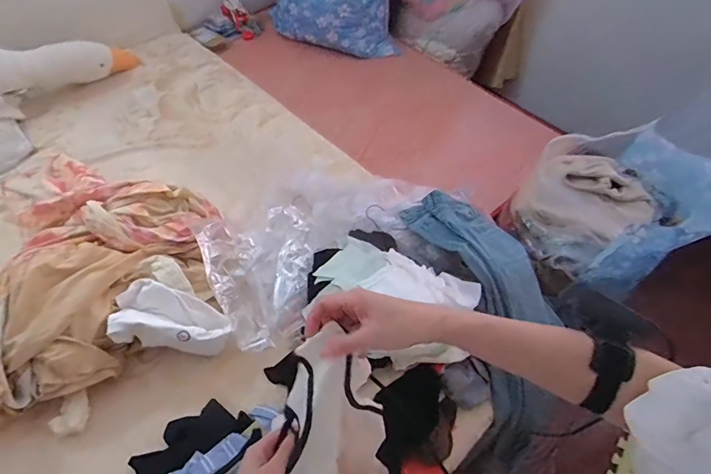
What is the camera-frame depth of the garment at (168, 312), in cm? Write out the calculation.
Edges: (108, 316), (229, 333)
Actual span across the line of sight ≈ 29.4 cm
Apparent span = √((229 - 108)² + (333 - 316)²) = 122 px
Focal length ≈ 430 px
Distance from the camera = focal length · actual span / apparent span = 430 · 29.4 / 122 = 103.6 cm
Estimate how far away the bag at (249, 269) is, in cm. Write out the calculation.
Edges: (225, 220), (260, 351)
Actual span across the line of sight ≈ 35.2 cm
Apparent span = √((260 - 225)² + (351 - 220)²) = 136 px
Distance from the camera = focal length · actual span / apparent span = 430 · 35.2 / 136 = 111.3 cm
